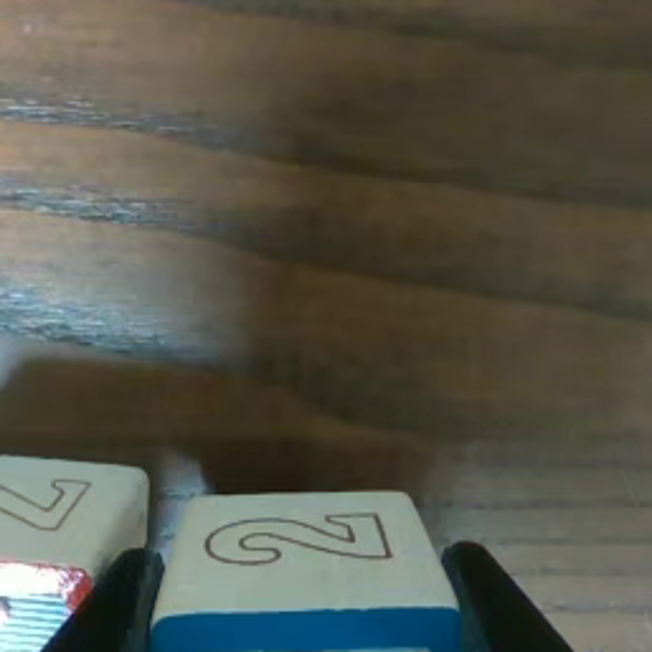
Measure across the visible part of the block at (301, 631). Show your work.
Actual span ~ 2.8 cm
Opposite edges: (153, 631), (457, 631)
Apparent span = 457 - 153 = 304 px
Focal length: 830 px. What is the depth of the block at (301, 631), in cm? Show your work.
Depth = focal length * actual span / apparent span = 830 * 2.8 / 304 = 7.6 cm
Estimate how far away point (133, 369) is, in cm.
11.4
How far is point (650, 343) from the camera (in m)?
0.112
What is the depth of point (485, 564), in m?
0.086
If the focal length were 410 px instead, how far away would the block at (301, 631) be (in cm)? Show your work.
Depth = focal length * actual span / apparent span = 410 * 2.8 / 304 = 3.8 cm
